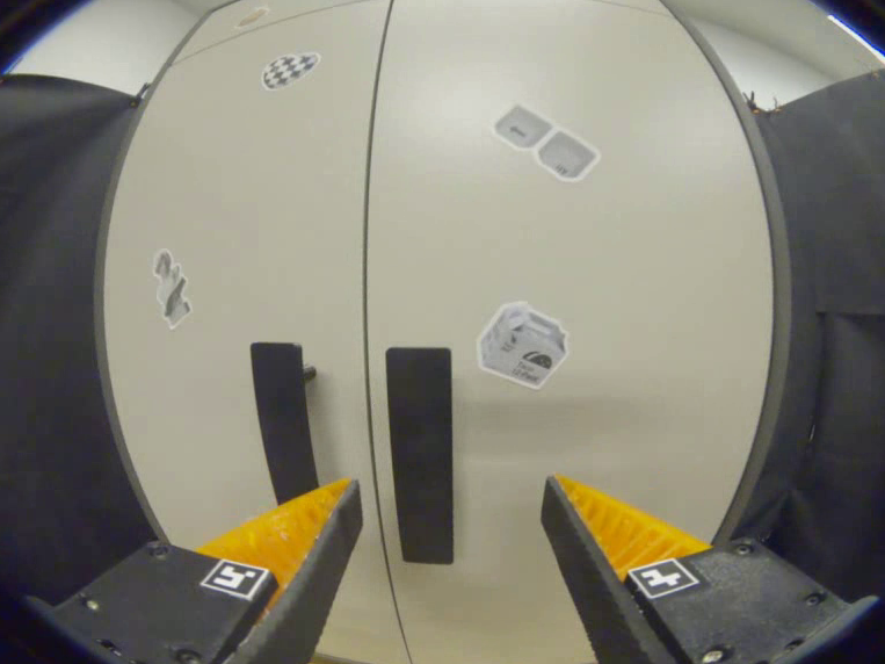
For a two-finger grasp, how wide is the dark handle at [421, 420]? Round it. around 3 cm
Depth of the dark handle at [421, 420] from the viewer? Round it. around 18 cm
